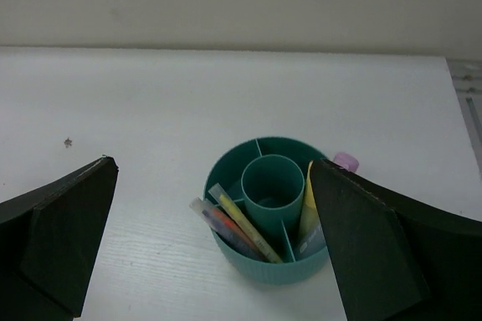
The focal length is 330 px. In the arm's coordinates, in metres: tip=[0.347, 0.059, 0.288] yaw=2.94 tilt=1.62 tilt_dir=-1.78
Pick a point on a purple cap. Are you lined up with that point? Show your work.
Purple cap: pixel (345, 157)
Going straight down, the gripper lands at: (250, 320)
Gap right in the picture ≈ 0.107 m
Gap up in the picture ≈ 0.106 m
Picture right, in the arm's axes = (cos(yaw), sin(yaw)) = (cos(2.94), sin(2.94)) = (-0.980, 0.200)
Picture up, in the arm's axes = (-sin(yaw), cos(yaw)) = (-0.200, -0.980)
Move = gap right * picture right + gap up * picture up = 0.107 * (-0.980, 0.200) + 0.106 * (-0.200, -0.980) = (-0.126, -0.082) m
New position = tip + move = (0.347, 0.059) + (-0.126, -0.082) = (0.221, -0.023) m
Length of the move = sqrt((-0.126)^2 + (-0.082)^2) = 0.150 m
Lined up (within 0.02 m)? 0.150 >= 0.02, so no
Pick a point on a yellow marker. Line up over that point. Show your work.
Yellow marker: pixel (217, 191)
Going straight down, the gripper lands at: (250, 320)
Gap right in the picture ≈ -0.021 m
Gap up in the picture ≈ 0.092 m
Picture right, in the arm's axes = (cos(yaw), sin(yaw)) = (cos(2.94), sin(2.94)) = (-0.980, 0.200)
Picture up, in the arm's axes = (-sin(yaw), cos(yaw)) = (-0.200, -0.980)
Move = gap right * picture right + gap up * picture up = -0.021 * (-0.980, 0.200) + 0.092 * (-0.200, -0.980) = (0.002, -0.094) m
New position = tip + move = (0.347, 0.059) + (0.002, -0.094) = (0.349, -0.035) m
Length of the move = sqrt(0.002^2 + (-0.094)^2) = 0.094 m
Lined up to begin with (within 0.02 m)? 0.094 >= 0.02, so no
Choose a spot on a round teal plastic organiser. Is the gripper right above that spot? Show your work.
Round teal plastic organiser: pixel (228, 170)
Going straight down, the gripper lands at: (250, 320)
Gap right in the picture ≈ -0.012 m
Gap up in the picture ≈ 0.142 m
Picture right, in the arm's axes = (cos(yaw), sin(yaw)) = (cos(2.94), sin(2.94)) = (-0.980, 0.200)
Picture up, in the arm's axes = (-sin(yaw), cos(yaw)) = (-0.200, -0.980)
Move = gap right * picture right + gap up * picture up = -0.012 * (-0.980, 0.200) + 0.142 * (-0.200, -0.980) = (-0.017, -0.142) m
New position = tip + move = (0.347, 0.059) + (-0.017, -0.142) = (0.330, -0.083) m
Length of the move = sqrt((-0.017)^2 + (-0.142)^2) = 0.143 m
Lined up (within 0.02 m)? 0.143 >= 0.02, so no
